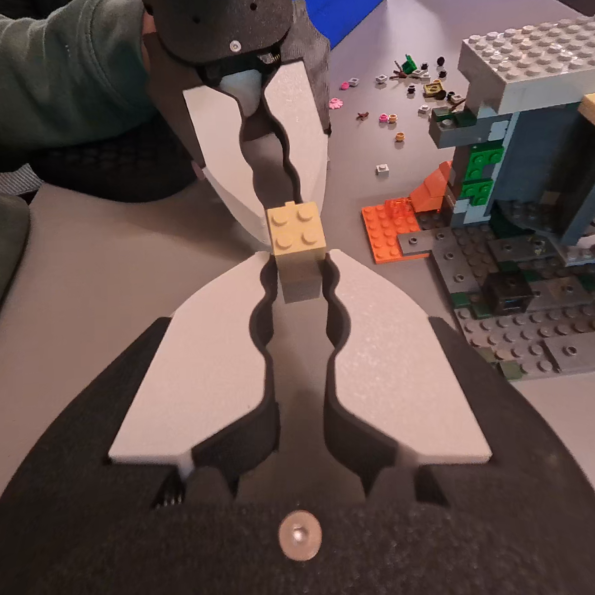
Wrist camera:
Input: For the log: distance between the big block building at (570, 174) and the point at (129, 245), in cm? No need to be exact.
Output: It comes to 28 cm.
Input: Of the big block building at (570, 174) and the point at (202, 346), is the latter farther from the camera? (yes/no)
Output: No
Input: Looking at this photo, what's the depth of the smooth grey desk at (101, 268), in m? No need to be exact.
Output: It's about 0.25 m away.
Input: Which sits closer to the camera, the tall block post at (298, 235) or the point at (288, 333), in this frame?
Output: The tall block post at (298, 235), by the look of it.
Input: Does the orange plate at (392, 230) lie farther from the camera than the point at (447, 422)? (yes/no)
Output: Yes
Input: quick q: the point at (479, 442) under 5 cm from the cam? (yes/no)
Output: No
